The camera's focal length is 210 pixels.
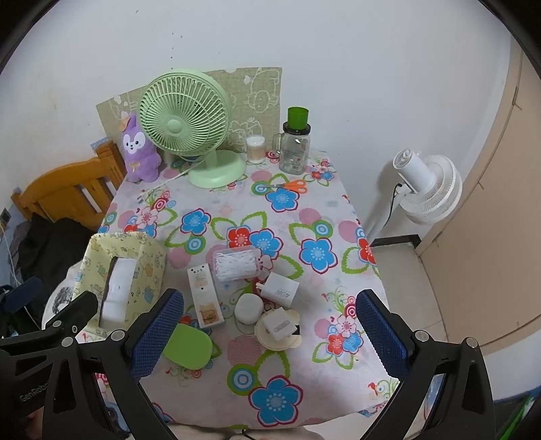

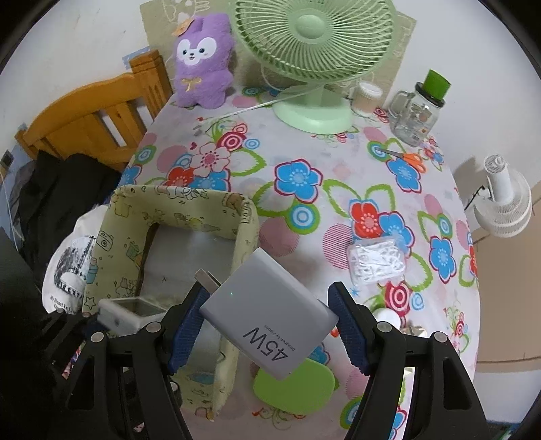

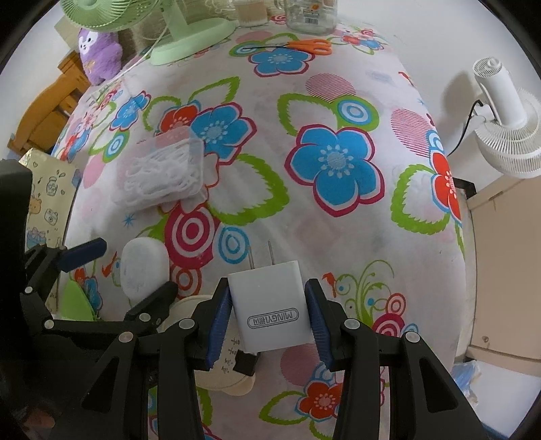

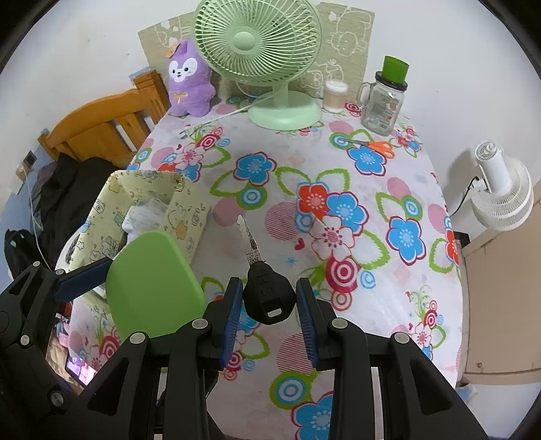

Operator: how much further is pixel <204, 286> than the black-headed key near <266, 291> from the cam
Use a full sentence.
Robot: Seen from the camera, pixel <204, 286> lies further off than the black-headed key near <266, 291> by about 0.16m.
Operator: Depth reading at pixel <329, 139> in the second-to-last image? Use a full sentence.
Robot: Measured from the camera, pixel <329, 139> in the second-to-last image is 0.16m away.
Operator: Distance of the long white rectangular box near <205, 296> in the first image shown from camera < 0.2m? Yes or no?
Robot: no
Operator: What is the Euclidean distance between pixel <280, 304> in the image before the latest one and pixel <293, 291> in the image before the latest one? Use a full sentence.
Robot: The distance separating pixel <280, 304> in the image before the latest one and pixel <293, 291> in the image before the latest one is roughly 0.01m.
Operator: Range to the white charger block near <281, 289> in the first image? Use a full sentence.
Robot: By my estimate, the white charger block near <281, 289> in the first image is 0.35m from the camera.
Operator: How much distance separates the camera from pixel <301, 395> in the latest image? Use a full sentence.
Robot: Pixel <301, 395> in the latest image sits 0.20m from the camera.
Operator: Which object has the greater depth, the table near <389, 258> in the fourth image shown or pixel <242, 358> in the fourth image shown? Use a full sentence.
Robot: Out of the table near <389, 258> in the fourth image shown and pixel <242, 358> in the fourth image shown, the one further from the camera is the table near <389, 258> in the fourth image shown.
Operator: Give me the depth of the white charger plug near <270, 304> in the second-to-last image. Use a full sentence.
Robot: The scene depth at the white charger plug near <270, 304> in the second-to-last image is 0.10m.
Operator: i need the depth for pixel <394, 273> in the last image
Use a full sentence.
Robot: From where the picture was taken, pixel <394, 273> in the last image is about 0.26m away.
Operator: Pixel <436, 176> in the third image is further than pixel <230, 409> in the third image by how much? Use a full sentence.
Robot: The depth of pixel <436, 176> in the third image minus the depth of pixel <230, 409> in the third image comes out to 0.02m.
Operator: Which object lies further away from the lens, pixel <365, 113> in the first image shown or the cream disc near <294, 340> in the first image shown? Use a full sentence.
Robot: When pixel <365, 113> in the first image shown and the cream disc near <294, 340> in the first image shown are compared by camera distance, the farther is pixel <365, 113> in the first image shown.
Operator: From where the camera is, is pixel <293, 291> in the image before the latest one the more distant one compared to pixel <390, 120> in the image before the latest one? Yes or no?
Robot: no
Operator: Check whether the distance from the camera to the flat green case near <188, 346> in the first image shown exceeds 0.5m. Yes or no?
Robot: no
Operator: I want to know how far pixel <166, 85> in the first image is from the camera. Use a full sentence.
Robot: Pixel <166, 85> in the first image has a depth from the camera of 0.29m.
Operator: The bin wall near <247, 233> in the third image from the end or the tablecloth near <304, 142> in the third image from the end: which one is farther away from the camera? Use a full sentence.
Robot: Of the two, the bin wall near <247, 233> in the third image from the end and the tablecloth near <304, 142> in the third image from the end, the farther is the tablecloth.
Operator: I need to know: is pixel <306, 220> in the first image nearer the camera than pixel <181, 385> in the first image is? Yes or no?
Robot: no
